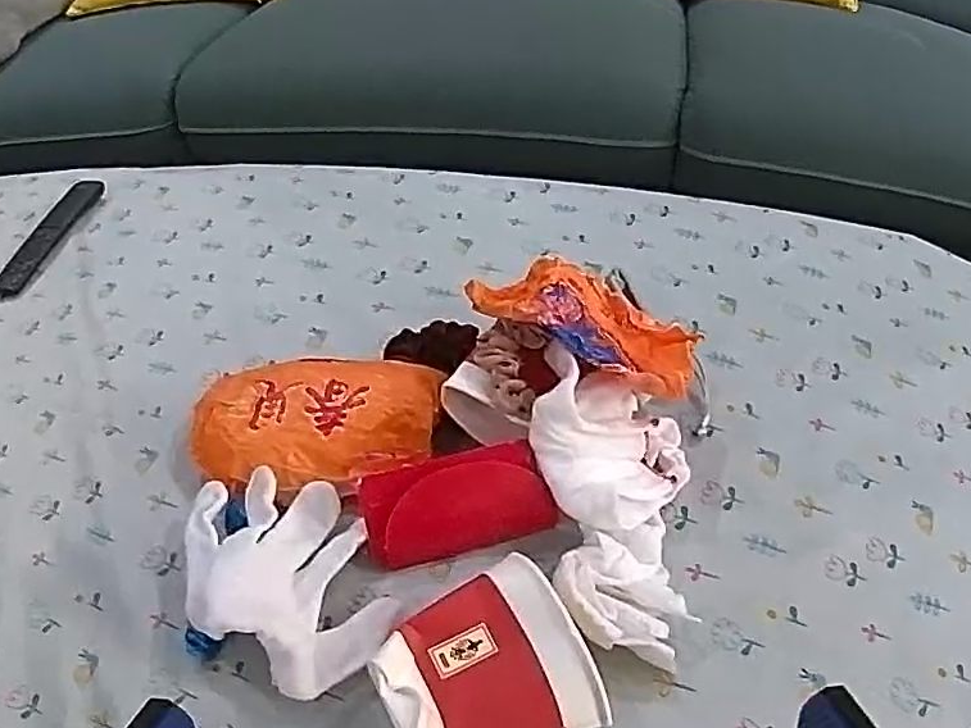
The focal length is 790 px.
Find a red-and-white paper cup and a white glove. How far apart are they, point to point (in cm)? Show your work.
Red-and-white paper cup: at (485, 673), depth ≈ 33.3 cm
White glove: at (257, 581), depth ≈ 35.1 cm
Offset in the image plane ≈ 11.1 cm
Depth offset = 35.1 - 33.3 = 1.8 cm
Straight-line distance = sqrt(offset in the image plane^2 + depth offset^2) = sqrt(11.1^2 + 1.8^2) = 11.2 cm
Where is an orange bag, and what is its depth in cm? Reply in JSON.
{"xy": [313, 419], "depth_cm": 41.2}
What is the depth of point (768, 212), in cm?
59.1
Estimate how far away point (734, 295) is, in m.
0.52
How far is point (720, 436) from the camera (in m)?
0.45
